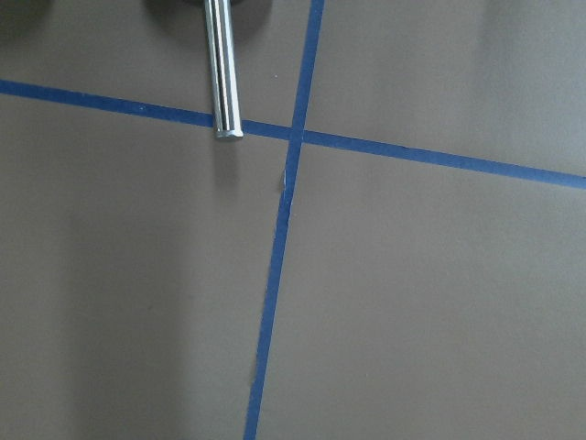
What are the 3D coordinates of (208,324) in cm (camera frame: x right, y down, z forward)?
(-6.8, 8.4, 33.6)

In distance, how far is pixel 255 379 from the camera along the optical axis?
344mm

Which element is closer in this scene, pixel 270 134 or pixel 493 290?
pixel 270 134

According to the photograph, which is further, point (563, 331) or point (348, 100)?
point (563, 331)

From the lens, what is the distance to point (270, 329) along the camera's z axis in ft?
1.119

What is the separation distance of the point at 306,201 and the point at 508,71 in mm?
194

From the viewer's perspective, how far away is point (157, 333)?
1.092 ft

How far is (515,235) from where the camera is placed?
1.160 ft

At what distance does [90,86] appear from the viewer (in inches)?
12.30

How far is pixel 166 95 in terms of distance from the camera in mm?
318

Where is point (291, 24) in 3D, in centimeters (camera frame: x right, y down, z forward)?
(-0.2, -14.8, 32.2)

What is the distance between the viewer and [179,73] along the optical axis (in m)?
0.318

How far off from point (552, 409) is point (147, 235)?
37.6 cm

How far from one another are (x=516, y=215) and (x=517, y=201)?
0.012 metres

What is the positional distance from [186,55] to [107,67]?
58 mm

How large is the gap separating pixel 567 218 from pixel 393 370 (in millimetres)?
195

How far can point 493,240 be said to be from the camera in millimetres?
352

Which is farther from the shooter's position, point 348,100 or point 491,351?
point 491,351

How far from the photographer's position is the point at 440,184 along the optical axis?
1.128 feet

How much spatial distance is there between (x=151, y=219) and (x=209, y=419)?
0.168 metres

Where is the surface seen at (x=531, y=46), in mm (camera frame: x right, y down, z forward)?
(192, -139, 341)
